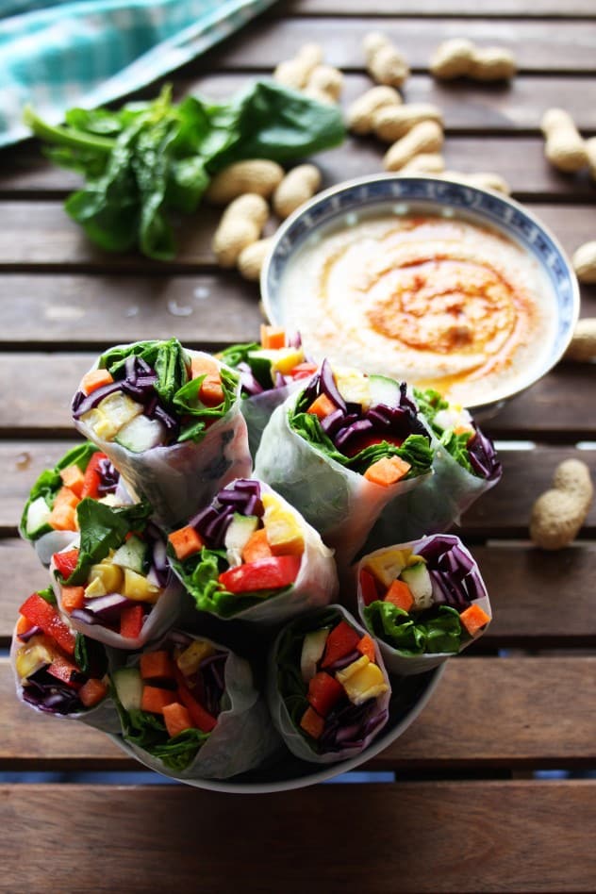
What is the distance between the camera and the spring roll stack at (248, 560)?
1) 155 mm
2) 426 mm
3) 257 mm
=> 2
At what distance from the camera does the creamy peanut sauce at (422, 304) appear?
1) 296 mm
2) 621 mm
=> 2
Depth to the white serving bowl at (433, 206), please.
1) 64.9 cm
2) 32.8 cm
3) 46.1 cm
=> 1
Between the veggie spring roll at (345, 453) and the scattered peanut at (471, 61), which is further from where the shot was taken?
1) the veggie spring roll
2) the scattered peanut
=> 2
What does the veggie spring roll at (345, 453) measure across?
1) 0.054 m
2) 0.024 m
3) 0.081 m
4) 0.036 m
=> 1
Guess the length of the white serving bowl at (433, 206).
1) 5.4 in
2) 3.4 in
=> 1
